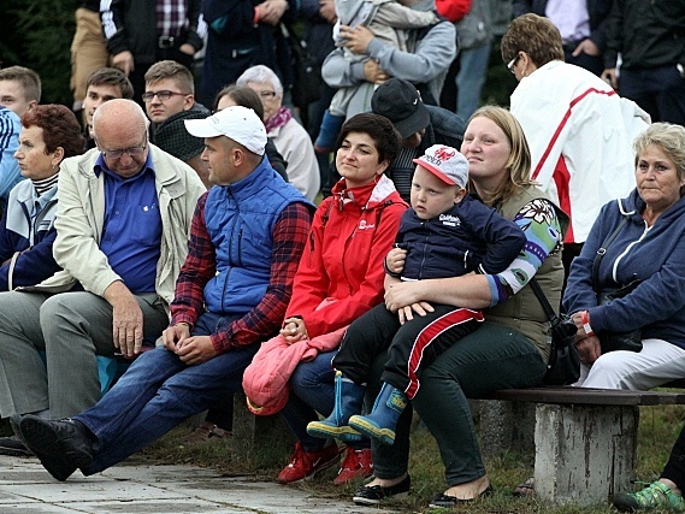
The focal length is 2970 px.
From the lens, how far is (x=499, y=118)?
12464mm

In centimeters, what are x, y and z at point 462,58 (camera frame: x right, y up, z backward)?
(97, 161, -2400)

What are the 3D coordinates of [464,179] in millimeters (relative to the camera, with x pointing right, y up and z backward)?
(491, 311, -11979)

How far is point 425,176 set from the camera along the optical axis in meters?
11.9

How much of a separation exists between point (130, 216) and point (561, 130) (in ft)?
7.50

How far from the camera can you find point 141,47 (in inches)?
854

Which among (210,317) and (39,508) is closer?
(39,508)

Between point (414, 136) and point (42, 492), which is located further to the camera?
point (414, 136)

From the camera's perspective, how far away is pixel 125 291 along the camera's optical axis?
46.4 feet

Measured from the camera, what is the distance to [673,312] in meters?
12.4

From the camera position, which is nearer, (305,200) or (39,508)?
(39,508)

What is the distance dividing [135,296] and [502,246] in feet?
10.2

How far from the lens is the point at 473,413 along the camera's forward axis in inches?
625

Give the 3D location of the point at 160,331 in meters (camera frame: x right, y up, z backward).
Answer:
(-0.88, -0.36, -14.39)

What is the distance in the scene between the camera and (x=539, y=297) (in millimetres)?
12129

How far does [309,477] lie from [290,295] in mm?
842

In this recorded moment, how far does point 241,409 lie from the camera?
46.0 ft

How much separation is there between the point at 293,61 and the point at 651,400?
11201 mm

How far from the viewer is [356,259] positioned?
12.8 metres

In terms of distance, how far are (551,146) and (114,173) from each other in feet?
7.38

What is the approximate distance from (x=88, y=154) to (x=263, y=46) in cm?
708
